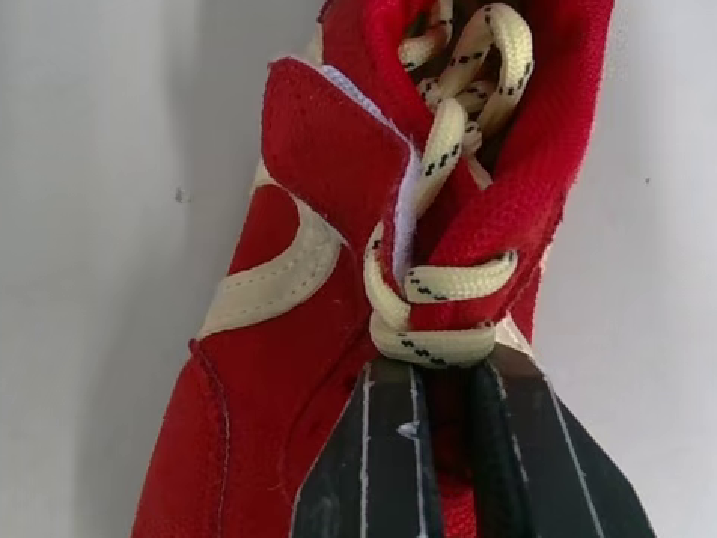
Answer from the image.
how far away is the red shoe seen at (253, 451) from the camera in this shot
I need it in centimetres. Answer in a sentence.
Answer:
From where the picture was taken, the red shoe seen at (253, 451) is about 10.2 centimetres away.
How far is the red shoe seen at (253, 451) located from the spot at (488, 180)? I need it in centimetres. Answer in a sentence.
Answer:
The distance from the red shoe seen at (253, 451) to the spot at (488, 180) is 6.0 centimetres.
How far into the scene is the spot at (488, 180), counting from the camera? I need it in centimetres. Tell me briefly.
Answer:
The depth at the spot at (488, 180) is 8.9 centimetres.
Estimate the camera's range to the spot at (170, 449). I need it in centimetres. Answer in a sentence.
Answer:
The range from the camera to the spot at (170, 449) is 11.4 centimetres.
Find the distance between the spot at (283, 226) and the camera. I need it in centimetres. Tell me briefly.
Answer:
The spot at (283, 226) is at a depth of 11.8 centimetres.
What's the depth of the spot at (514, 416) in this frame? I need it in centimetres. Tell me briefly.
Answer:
The depth of the spot at (514, 416) is 6.8 centimetres.
